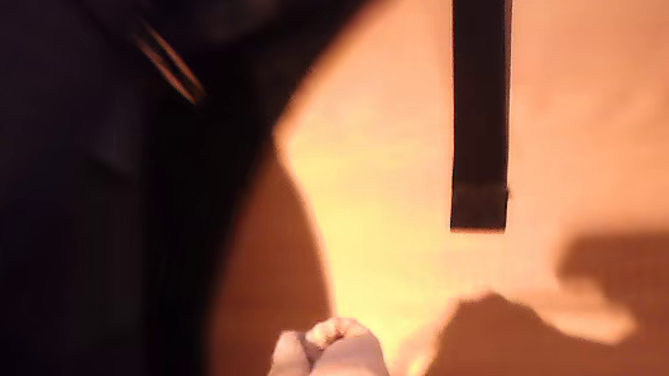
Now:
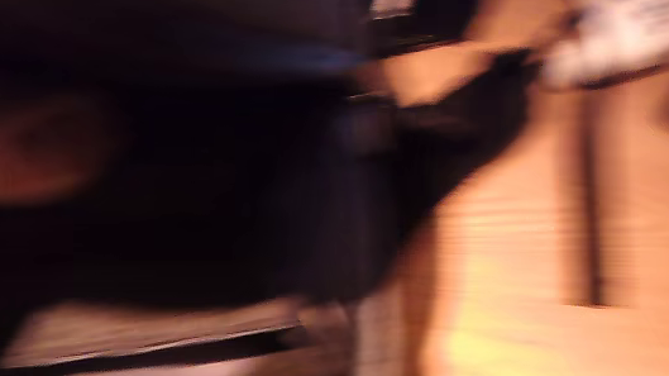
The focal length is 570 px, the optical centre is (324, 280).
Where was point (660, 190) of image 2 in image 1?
[615, 60]
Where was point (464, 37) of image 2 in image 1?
out of view
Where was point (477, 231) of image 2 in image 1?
[369, 166]
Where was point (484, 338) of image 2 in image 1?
[380, 312]
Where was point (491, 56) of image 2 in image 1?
out of view
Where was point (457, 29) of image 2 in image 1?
out of view
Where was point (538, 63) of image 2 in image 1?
out of view
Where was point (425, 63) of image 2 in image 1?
out of view
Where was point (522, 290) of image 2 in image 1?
[427, 240]
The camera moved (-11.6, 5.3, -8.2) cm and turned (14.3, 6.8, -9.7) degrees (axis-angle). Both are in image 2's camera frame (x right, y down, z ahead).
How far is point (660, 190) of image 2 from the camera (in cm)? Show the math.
Same point in image 1: (615, 60)
Lens distortion: small
Without the rotation = (615, 60) rotated by (-14.3, -6.8, 9.7) degrees = (540, 259)
Disparity in x = 540 - 660 = -120 px
Pixels from centre = 540 - 324 = 216 px
Depth = (focal length × move right - pixels from centre × move ahead) / disparity = (570 × (-11.6) - 216 × (-8.2)) / (-120) = (-6612 - (-1771.2)) / (-120) = -4840.8 / (-120) = 40.3 cm
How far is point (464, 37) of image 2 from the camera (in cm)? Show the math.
Same point in image 1: out of view, so can't triangulate
Estimated depth ≈ 47.6 cm
